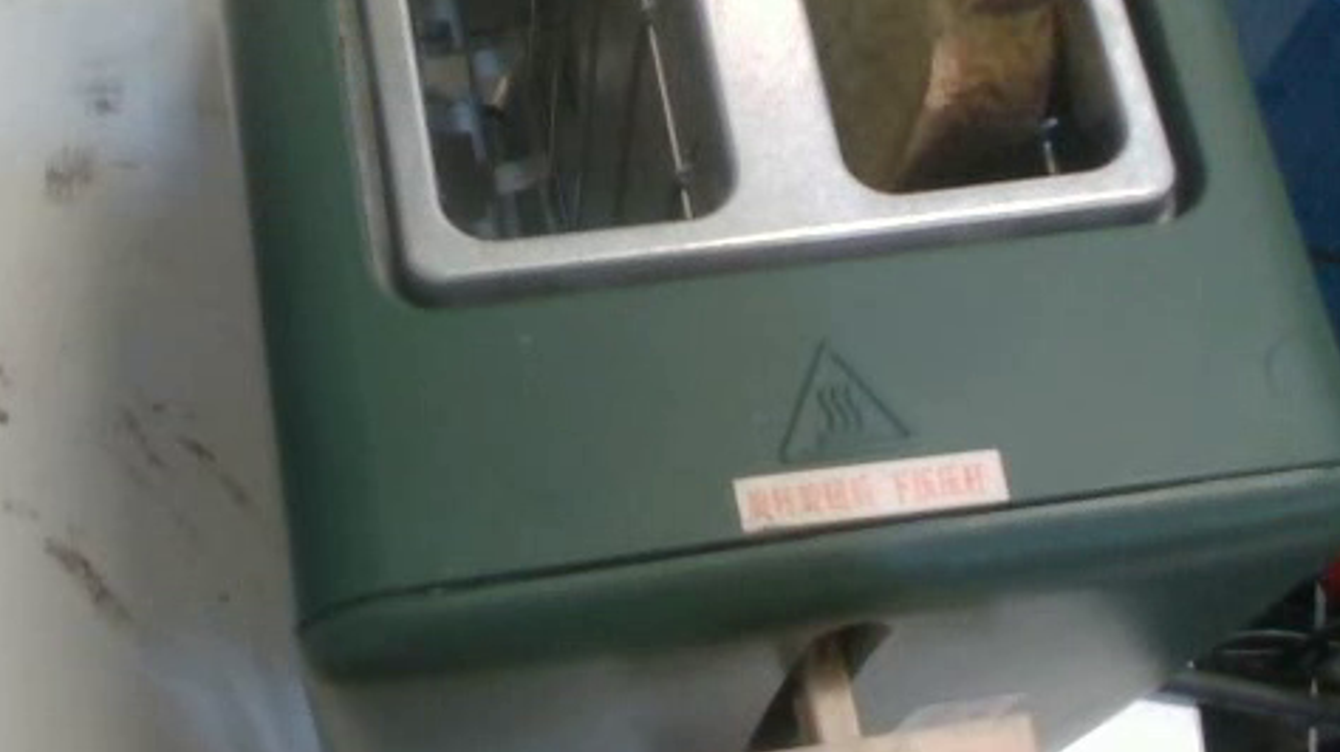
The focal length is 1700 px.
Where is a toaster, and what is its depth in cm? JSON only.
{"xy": [651, 402], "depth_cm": 18.7}
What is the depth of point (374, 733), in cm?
20.9
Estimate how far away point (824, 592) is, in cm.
18.8
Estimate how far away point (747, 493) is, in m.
0.185
